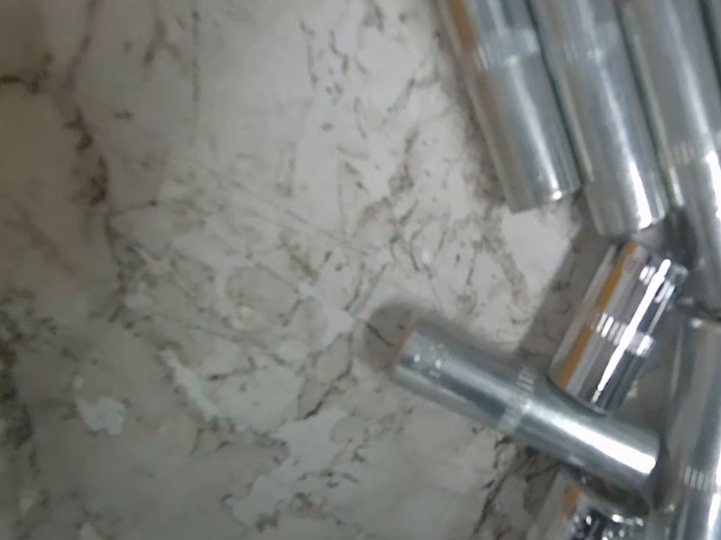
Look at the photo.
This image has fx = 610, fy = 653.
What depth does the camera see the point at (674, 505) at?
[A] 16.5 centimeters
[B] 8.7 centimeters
[B]
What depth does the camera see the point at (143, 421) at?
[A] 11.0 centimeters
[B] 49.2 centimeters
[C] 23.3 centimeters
[A]
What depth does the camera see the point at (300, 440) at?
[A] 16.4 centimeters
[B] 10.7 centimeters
[B]
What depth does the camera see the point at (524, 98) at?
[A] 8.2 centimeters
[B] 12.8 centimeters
[A]
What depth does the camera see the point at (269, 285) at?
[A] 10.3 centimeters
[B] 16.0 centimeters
[A]
